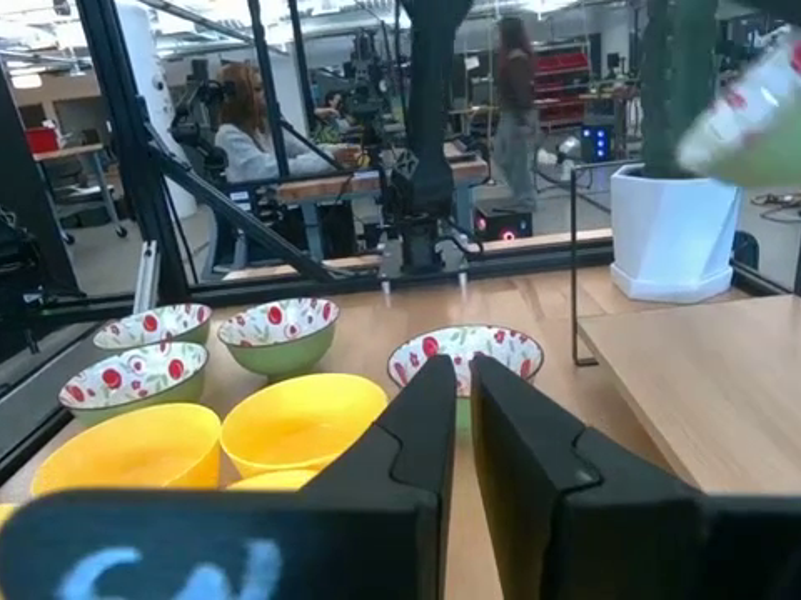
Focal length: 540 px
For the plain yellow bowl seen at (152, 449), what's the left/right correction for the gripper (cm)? Left: 22.5 cm
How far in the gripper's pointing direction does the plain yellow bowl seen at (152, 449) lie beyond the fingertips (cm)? 27.7 cm
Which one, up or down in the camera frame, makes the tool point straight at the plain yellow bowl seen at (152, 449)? Down
